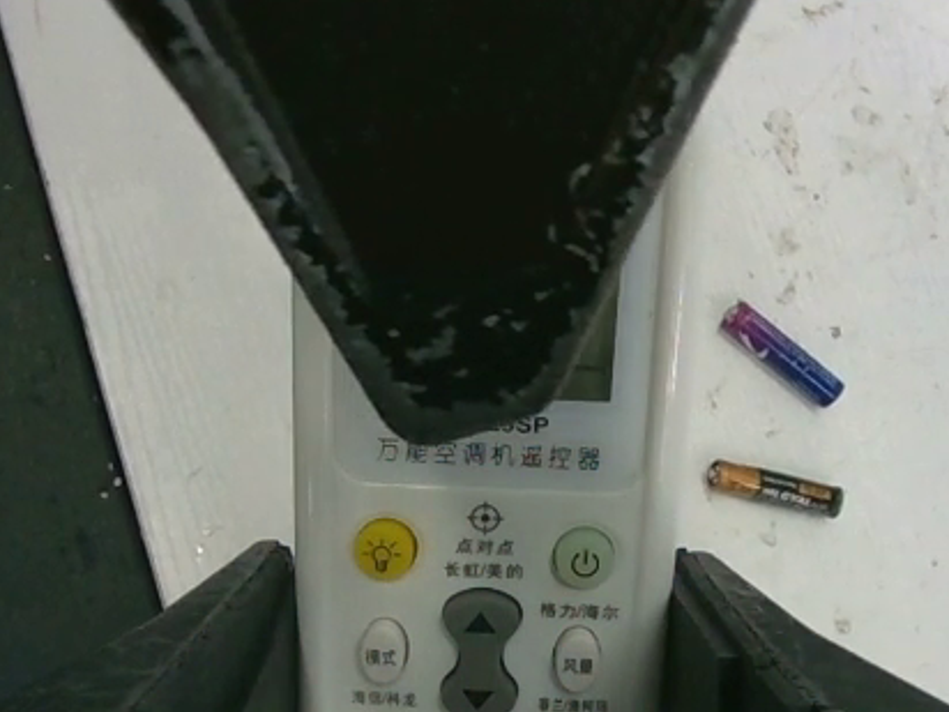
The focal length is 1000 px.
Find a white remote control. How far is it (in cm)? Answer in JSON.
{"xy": [489, 542], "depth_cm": 12.3}
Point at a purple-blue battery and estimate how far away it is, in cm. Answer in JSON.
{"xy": [747, 328], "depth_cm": 30.9}
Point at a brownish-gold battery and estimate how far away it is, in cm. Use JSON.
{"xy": [747, 480], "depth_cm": 30.5}
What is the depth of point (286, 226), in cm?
6.3
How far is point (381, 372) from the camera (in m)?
0.07
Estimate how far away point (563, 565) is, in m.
0.12
